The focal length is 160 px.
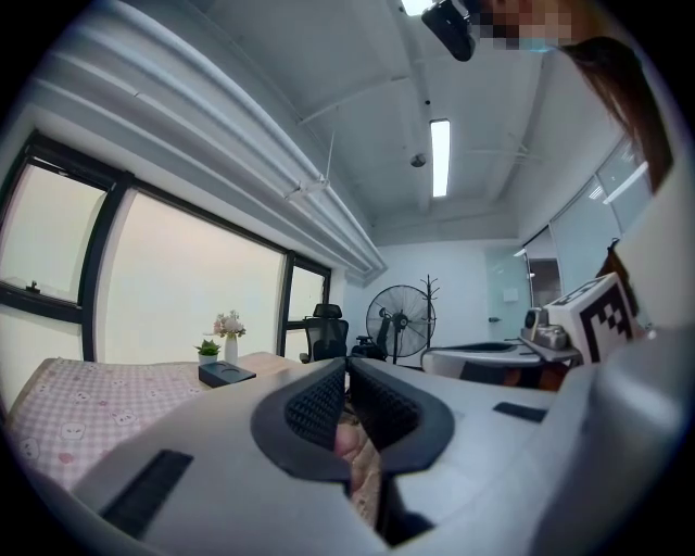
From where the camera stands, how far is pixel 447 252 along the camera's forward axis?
2.976 metres

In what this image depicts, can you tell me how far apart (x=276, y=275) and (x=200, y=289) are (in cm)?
85.8

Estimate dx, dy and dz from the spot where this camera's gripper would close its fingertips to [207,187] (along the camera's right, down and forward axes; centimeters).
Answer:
(-92.8, -65.5, 70.2)

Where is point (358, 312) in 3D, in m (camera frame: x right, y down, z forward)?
(0.256, 0.717, 3.343)

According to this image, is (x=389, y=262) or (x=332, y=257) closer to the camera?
(x=332, y=257)

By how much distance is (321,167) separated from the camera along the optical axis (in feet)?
6.373

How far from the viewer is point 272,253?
1.774 metres

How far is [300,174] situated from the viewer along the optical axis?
1002mm

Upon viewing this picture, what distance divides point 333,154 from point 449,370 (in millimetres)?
2859

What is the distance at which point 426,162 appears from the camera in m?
1.752

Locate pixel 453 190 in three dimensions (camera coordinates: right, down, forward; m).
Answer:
(2.132, -1.745, 2.707)

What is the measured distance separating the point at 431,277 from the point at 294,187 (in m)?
2.876

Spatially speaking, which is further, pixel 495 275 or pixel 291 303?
pixel 495 275

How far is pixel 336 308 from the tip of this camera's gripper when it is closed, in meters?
1.929

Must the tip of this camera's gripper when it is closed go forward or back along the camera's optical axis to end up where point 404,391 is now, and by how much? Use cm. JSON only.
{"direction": "back", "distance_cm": 5.1}

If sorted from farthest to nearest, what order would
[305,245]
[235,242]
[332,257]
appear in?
[332,257] > [305,245] > [235,242]

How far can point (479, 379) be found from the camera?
0.284 ft

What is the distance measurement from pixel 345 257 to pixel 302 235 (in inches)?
41.98

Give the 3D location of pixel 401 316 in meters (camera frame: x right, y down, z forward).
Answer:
(0.601, 0.428, 1.726)

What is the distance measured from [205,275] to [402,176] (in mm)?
3102

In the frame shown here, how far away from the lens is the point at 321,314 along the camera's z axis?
1.933 metres

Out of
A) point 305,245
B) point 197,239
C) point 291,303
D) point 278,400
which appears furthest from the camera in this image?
point 291,303

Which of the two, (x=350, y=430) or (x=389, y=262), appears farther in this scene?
(x=389, y=262)

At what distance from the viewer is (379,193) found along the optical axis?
3.025 m

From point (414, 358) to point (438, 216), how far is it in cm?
300.3

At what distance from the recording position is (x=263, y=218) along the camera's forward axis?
1.265 meters

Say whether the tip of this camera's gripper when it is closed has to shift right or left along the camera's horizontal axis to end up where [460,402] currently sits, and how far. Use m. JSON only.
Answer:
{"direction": "right", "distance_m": 0.035}
